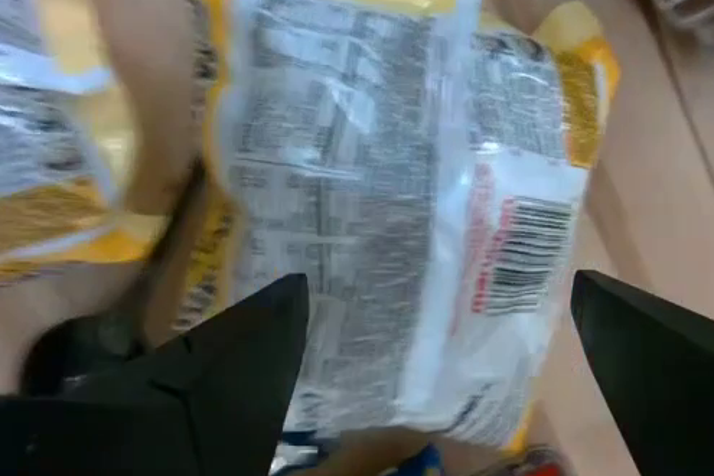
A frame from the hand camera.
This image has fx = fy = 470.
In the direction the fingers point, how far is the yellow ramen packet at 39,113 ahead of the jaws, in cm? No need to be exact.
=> ~2 cm
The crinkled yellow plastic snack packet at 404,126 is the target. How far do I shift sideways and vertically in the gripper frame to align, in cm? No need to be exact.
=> 1 cm to the left and 4 cm up
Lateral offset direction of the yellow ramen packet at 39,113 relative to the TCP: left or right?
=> Left
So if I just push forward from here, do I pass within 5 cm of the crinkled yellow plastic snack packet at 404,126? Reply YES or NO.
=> YES
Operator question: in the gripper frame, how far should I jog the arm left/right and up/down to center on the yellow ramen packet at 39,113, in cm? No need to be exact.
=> 10 cm to the left and 4 cm up
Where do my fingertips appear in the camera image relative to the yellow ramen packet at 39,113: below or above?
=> Below
